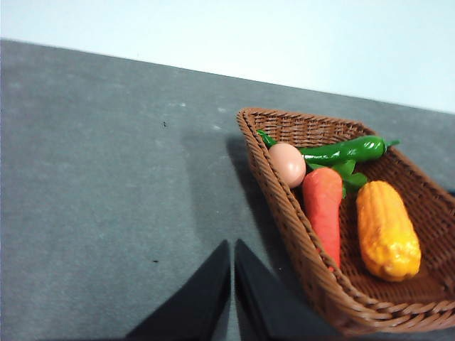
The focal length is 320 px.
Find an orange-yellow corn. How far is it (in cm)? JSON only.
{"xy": [387, 229], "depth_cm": 27.3}
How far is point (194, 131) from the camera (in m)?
0.47
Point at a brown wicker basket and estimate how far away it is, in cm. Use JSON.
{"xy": [288, 207], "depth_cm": 25.8}
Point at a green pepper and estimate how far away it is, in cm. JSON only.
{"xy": [340, 151], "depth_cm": 41.0}
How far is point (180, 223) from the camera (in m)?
0.31
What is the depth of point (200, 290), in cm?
8.5
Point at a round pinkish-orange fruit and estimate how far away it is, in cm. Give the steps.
Pixel: (286, 164)
Edges: (277, 143), (301, 182)
Apparent span = sqrt((301 - 277)^2 + (182 - 143)^2) = 46 px
Real span ≈ 5.3 cm
Depth = focal length * real span / apparent span = 320 * 5.3 / 46 = 36.9 cm
